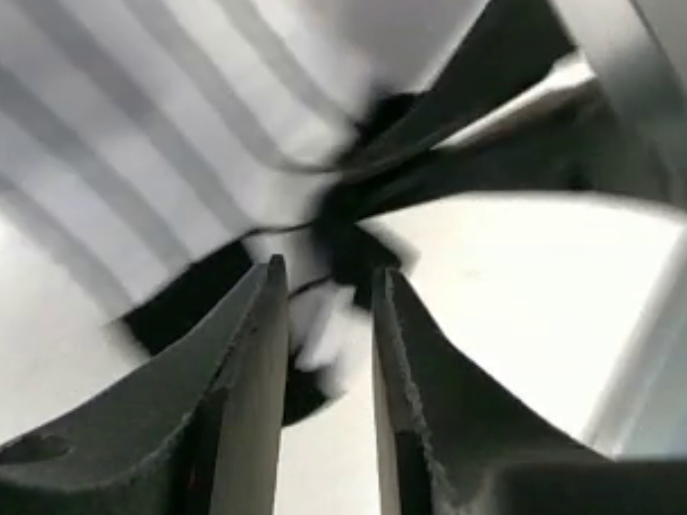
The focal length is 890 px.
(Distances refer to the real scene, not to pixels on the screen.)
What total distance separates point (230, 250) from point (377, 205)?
1.53 inches

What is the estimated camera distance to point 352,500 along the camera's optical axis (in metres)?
0.29

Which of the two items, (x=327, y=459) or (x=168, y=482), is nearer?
(x=168, y=482)

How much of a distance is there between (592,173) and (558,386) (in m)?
0.20

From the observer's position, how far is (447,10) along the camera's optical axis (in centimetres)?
24.2

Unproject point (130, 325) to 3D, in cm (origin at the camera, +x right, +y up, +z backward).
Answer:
(-5.1, -1.6, -21.5)

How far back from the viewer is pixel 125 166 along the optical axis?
0.653 feet

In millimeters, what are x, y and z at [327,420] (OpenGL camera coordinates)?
(-5, -48, -270)

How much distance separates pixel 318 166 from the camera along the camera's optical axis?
23.1 cm

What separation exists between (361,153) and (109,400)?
0.451ft

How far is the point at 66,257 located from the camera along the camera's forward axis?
0.20m

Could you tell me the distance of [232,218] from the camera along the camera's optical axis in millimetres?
222

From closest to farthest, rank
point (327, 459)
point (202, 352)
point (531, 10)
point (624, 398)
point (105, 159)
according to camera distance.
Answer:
point (202, 352) → point (531, 10) → point (105, 159) → point (327, 459) → point (624, 398)

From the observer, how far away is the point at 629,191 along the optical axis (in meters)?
0.15

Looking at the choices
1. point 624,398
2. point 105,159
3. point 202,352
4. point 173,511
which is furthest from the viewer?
point 624,398

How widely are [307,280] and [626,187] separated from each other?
103 mm

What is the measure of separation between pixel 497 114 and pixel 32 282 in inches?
4.17

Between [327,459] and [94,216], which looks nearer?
[94,216]

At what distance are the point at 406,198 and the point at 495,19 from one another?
0.06 m

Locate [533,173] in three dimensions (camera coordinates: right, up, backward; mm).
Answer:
(38, 17, -175)

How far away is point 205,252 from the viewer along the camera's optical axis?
0.724 feet

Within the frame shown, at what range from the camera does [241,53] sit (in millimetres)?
207
